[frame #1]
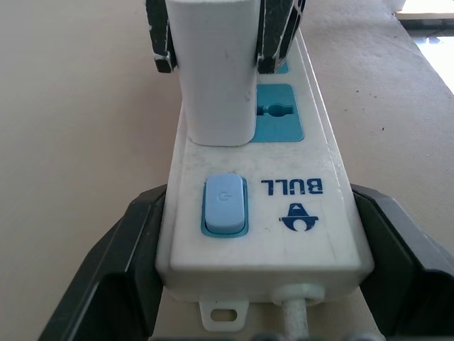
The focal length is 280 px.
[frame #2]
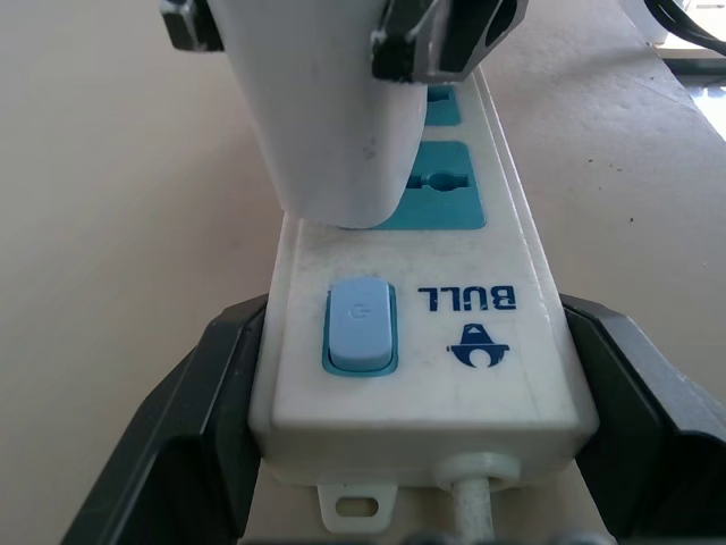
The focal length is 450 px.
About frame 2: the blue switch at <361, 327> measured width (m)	0.012
